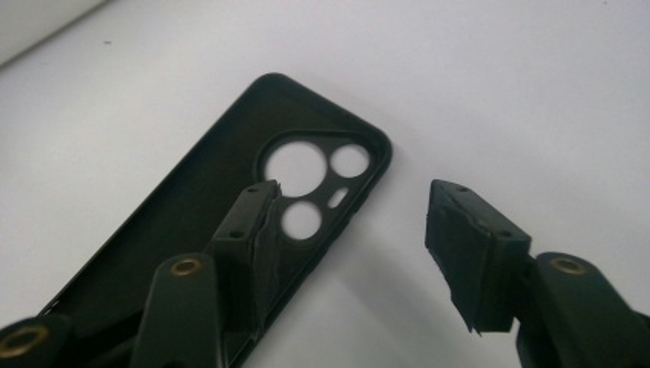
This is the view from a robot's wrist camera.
Where in the image do you see the case, and how far from the camera (in centimeters)?
=> <186, 210>, 15.4 centimeters
